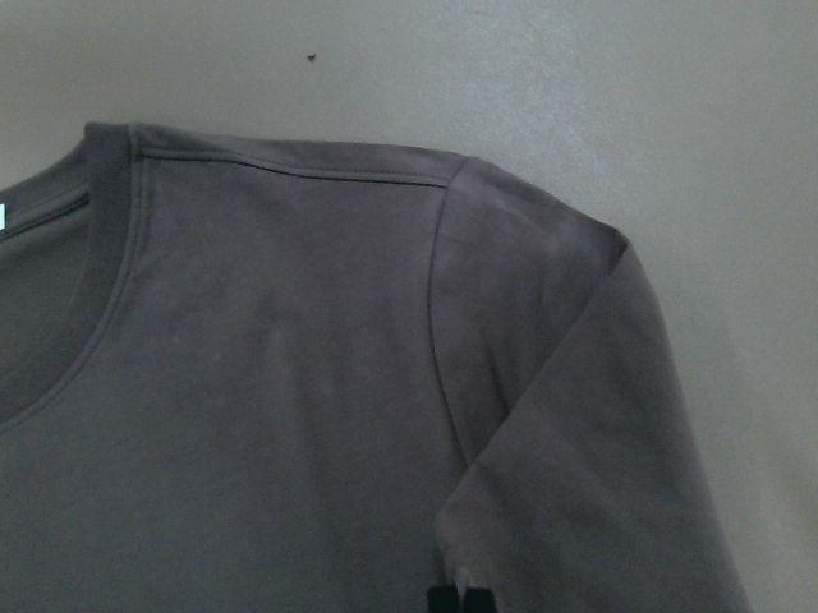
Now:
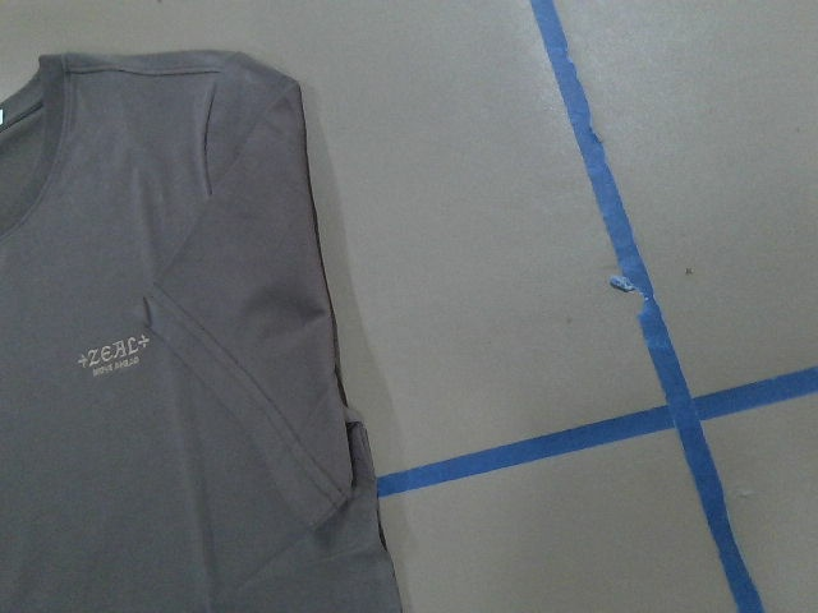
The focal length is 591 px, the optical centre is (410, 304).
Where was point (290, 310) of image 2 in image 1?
out of view
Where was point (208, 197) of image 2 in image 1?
[427, 395]
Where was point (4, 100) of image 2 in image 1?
[8, 187]
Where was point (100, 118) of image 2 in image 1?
[202, 237]
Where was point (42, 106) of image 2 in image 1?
[86, 206]
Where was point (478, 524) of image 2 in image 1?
out of view
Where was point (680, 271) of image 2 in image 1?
out of view
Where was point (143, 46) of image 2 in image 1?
[284, 128]
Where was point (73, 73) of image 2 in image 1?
[149, 158]
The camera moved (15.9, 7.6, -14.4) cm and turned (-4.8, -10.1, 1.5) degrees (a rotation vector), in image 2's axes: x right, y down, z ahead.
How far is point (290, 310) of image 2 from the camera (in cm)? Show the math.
In image 1: out of view, so can't triangulate
Estimated depth ≈ 31.2 cm
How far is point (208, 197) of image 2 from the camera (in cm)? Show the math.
In image 1: (427, 395)
Lens distortion: small
Corrected for the turn = (427, 395) rotated by (4.8, 10.1, -1.5) degrees = (534, 344)
Shift in x = 534 - 208 = 326 px
Pixels from centre = 534 - 410 = 124 px
Depth = (focal length · move right - pixels from centre · move ahead) / shift = (591 · 15.9 - 124 · (-14.4)) / 326 = (9396.9 - (-1785.6)) / 326 = 11182.5 / 326 = 34.3 cm
